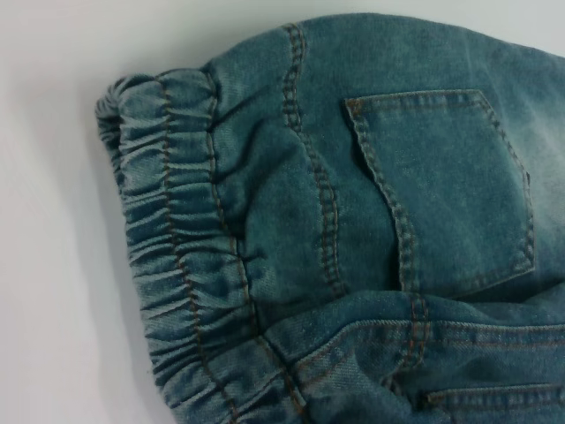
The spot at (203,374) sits 198 millimetres from the camera.
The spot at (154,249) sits 196 millimetres from the camera.
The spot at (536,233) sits 311 millimetres from the camera.
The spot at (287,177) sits 227 millimetres from the camera.
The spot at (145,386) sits 196 millimetres from the camera.
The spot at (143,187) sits 193 millimetres from the camera.
